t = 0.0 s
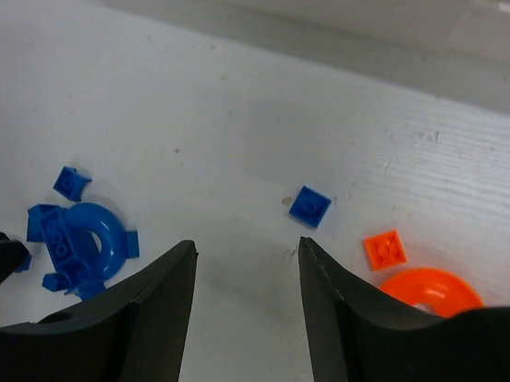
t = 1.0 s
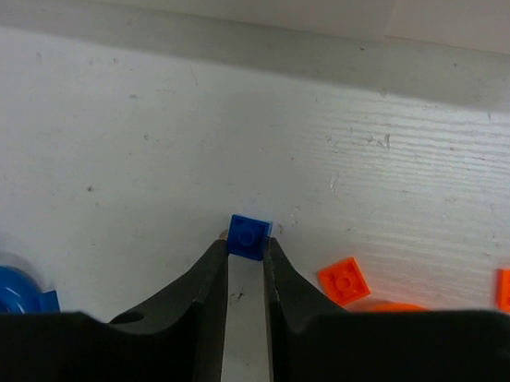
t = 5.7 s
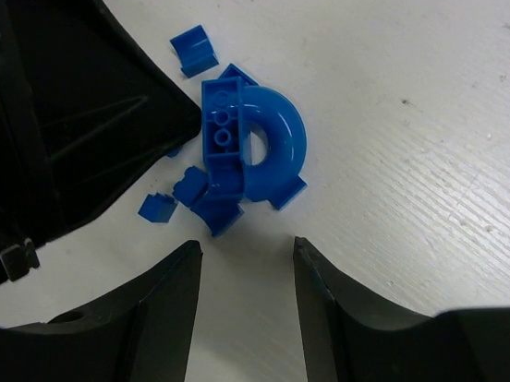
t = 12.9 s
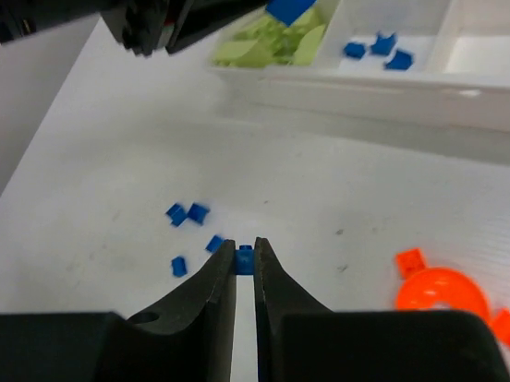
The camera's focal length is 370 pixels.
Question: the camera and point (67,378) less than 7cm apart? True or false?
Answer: True

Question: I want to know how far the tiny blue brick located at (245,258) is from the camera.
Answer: 14.2cm

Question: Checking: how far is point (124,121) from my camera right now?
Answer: 46.1cm

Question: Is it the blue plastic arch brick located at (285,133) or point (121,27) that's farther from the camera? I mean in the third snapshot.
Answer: The blue plastic arch brick located at (285,133)

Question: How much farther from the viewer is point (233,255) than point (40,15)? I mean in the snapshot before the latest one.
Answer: 7.2cm

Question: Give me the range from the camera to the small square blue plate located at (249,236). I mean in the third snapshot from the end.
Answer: 15.1cm

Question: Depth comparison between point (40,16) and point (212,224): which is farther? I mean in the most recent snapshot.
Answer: Point (212,224)

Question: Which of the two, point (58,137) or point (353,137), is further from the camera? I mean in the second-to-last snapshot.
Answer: Point (353,137)

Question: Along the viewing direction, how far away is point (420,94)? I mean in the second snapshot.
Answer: 14.6cm

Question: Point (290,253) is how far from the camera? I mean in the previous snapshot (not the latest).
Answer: 15.3cm

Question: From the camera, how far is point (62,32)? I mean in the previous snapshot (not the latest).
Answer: 9.1cm

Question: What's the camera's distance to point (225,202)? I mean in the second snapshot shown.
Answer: 16.1cm

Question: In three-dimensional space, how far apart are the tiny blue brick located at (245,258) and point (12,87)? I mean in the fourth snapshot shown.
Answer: 64.8cm

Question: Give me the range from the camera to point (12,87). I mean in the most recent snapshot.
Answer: 61.1cm

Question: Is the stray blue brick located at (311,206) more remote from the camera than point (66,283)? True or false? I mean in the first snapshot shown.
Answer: False

